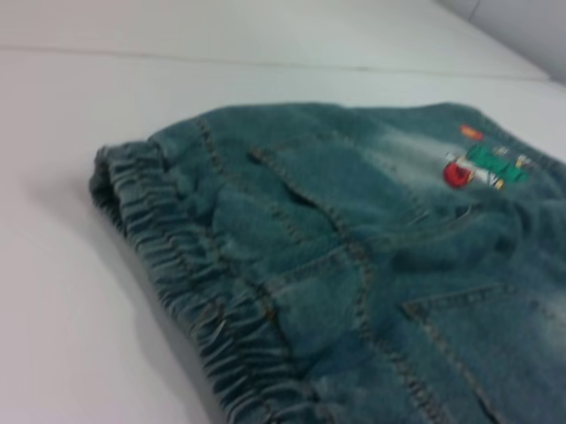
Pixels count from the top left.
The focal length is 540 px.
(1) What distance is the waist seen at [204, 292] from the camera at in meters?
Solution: 0.278
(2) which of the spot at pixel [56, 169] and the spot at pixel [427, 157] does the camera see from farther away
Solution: spot at pixel [427, 157]
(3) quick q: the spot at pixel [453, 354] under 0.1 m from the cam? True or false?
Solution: False.
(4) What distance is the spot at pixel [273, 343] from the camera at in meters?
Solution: 0.261
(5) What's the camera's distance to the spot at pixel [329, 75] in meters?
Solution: 0.625
